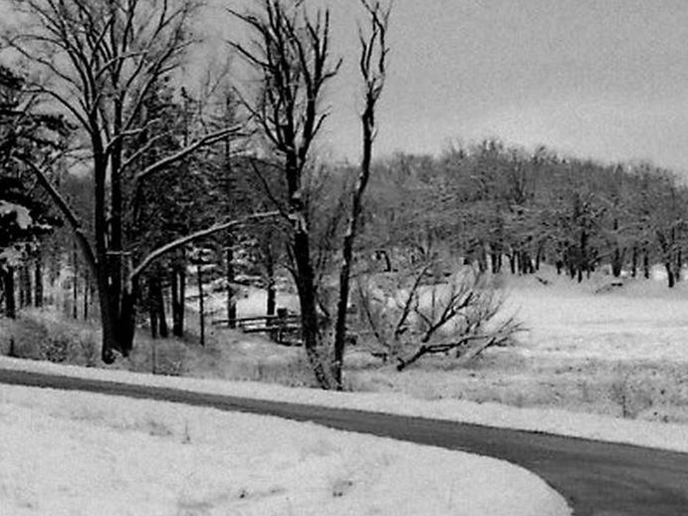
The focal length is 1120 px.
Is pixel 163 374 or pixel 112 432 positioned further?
pixel 163 374

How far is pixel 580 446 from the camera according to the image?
18134 millimetres

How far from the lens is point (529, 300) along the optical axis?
262 feet

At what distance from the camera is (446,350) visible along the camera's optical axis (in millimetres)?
41221

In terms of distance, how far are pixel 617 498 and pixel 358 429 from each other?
6.83m

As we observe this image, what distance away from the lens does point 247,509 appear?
38.4ft

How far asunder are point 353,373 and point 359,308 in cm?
454

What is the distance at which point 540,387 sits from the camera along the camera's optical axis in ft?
107

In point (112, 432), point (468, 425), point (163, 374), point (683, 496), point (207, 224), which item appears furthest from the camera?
point (207, 224)

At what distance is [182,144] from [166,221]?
13.7 m

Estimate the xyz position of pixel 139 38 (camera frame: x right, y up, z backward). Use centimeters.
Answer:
(-626, 672, -3418)

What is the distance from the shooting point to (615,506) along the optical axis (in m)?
12.6

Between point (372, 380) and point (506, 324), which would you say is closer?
point (372, 380)

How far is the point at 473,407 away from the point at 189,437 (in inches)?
289

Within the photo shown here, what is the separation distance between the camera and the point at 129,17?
33980 millimetres

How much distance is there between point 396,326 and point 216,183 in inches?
862

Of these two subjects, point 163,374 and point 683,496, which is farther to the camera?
point 163,374

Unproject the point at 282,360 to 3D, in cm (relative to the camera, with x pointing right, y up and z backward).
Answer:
(-247, -405, -4442)

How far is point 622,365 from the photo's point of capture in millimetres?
37977

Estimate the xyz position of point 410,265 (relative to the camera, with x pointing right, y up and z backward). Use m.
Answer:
(2.57, -0.29, -43.63)

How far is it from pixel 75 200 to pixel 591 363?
32.8m

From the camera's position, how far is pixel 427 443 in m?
18.1

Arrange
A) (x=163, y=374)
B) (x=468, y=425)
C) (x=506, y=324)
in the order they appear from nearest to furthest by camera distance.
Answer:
(x=468, y=425), (x=163, y=374), (x=506, y=324)
